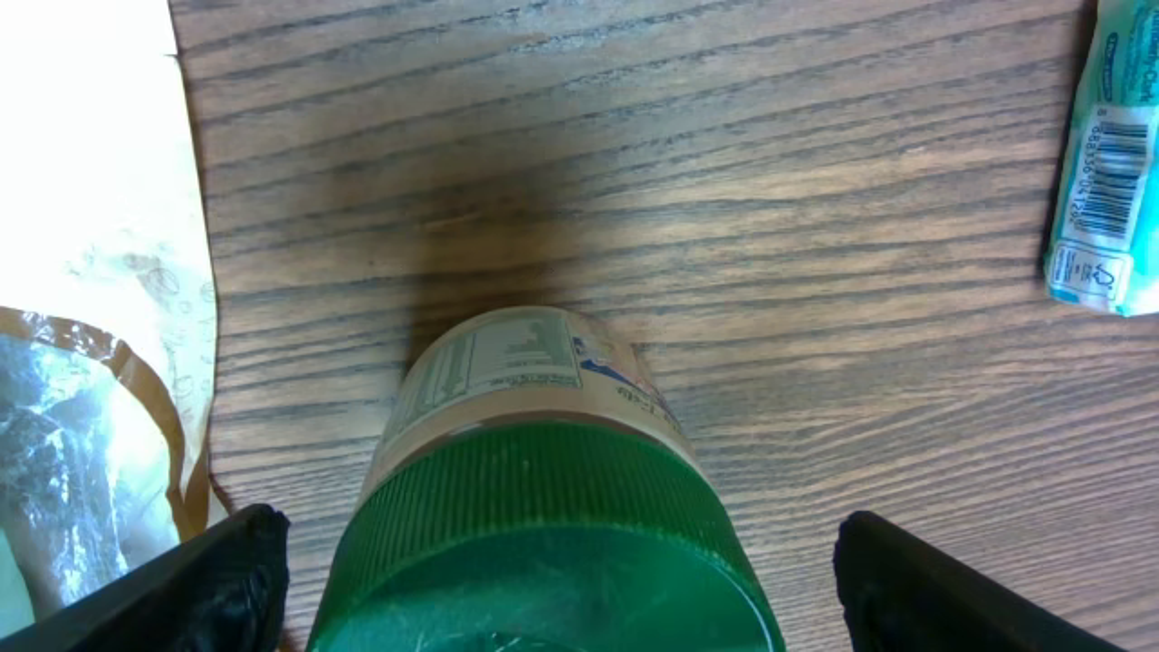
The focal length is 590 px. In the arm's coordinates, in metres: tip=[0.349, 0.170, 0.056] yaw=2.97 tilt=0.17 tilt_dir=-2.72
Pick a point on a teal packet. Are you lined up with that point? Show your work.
Teal packet: pixel (1105, 247)
Going straight down, the gripper lands at: (540, 381)
Error right in the picture ≈ 0.134 m
Error up in the picture ≈ 0.036 m
Picture right, in the arm's axes = (cos(yaw), sin(yaw)) = (cos(2.97), sin(2.97)) = (-0.985, 0.171)
Picture up, in the arm's axes = (-sin(yaw), cos(yaw)) = (-0.171, -0.985)
Move = error right * picture right + error up * picture up = 0.134 * (-0.985, 0.171) + 0.036 * (-0.171, -0.985) = (-0.138, -0.013) m
Target = tip + move = (0.349, 0.170) + (-0.138, -0.013) = (0.211, 0.157) m
Length of the move = sqrt((-0.138)^2 + (-0.013)^2) = 0.139 m
Lined up (within 0.02 m)? 0.139 >= 0.02, so no
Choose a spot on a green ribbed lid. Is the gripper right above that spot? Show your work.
Green ribbed lid: pixel (545, 542)
Going straight down, the gripper lands at: (540, 381)
Error right in the picture ≈ -0.006 m
Error up in the picture ≈ 0.017 m (measured in the arm's xy plane; from this camera angle, the point appears below the landing spot)
Picture right, in the arm's axes = (cos(yaw), sin(yaw)) = (cos(2.97), sin(2.97)) = (-0.985, 0.171)
Picture up, in the arm's axes = (-sin(yaw), cos(yaw)) = (-0.171, -0.985)
Move = error right * picture right + error up * picture up = -0.006 * (-0.985, 0.171) + 0.017 * (-0.171, -0.985) = (0.003, -0.018) m
Target = tip + move = (0.349, 0.170) + (0.003, -0.018) = (0.352, 0.152) m
Length of the move = sqrt(0.003^2 + (-0.018)^2) = 0.018 m
Lined up (within 0.02 m)? 0.018 < 0.02, so yes
